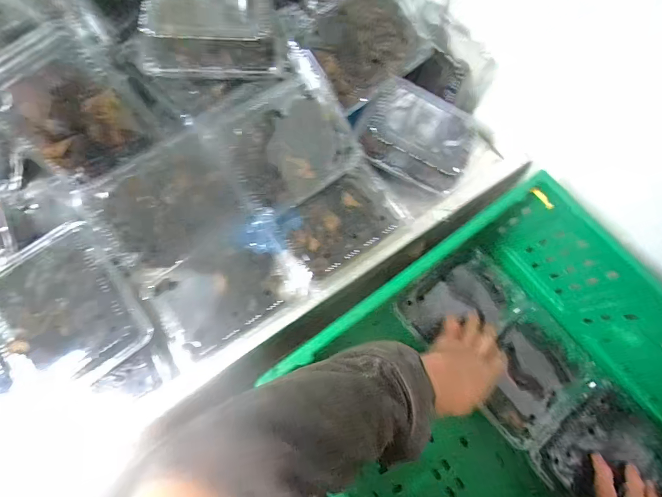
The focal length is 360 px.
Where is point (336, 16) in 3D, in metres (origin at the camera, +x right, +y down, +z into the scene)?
(0.007, -0.299, 0.457)

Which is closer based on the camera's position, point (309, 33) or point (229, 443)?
point (229, 443)

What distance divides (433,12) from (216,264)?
18.30 inches

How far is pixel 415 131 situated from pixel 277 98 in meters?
0.190

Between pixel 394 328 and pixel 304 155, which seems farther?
pixel 394 328

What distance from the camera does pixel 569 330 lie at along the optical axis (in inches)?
20.55

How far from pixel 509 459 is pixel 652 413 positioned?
20.6 centimetres

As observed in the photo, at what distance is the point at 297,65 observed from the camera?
467 mm

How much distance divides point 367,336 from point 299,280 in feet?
0.520

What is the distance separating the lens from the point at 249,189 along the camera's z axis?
17.57 inches

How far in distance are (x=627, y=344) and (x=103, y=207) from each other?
0.668 metres

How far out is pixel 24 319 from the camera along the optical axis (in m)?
0.373

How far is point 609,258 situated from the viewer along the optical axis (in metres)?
0.397

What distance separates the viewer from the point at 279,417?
0.207m

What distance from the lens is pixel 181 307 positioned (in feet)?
1.379

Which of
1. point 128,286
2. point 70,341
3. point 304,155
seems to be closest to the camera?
point 70,341

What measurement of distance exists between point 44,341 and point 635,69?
2.578ft

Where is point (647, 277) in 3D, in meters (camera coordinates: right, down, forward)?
(0.328, 0.030, 0.368)

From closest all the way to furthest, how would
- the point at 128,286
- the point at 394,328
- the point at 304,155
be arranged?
the point at 128,286, the point at 304,155, the point at 394,328

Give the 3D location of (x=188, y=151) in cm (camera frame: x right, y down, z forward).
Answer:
(-17.8, -12.1, 44.4)

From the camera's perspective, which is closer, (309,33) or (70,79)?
(70,79)

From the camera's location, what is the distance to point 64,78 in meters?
0.390

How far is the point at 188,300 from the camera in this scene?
0.425 m
